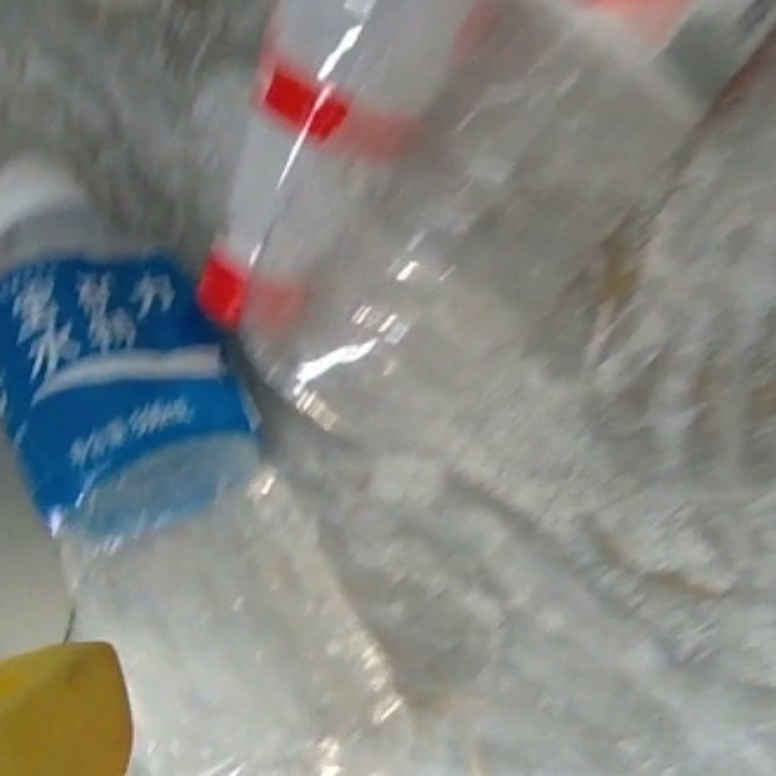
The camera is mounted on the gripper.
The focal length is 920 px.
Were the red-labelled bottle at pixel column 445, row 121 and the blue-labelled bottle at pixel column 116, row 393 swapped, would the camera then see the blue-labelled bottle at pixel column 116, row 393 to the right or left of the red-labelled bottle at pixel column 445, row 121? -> Right
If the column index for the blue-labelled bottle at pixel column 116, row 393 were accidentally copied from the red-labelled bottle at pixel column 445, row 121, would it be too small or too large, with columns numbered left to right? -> Too large
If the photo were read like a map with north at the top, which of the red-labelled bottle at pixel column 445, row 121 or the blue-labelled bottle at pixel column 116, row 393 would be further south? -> The blue-labelled bottle
